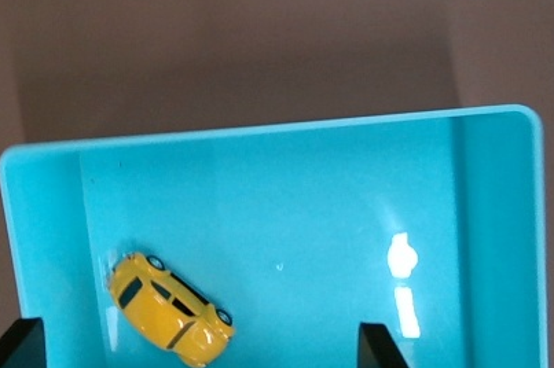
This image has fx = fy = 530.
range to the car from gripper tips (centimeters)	24
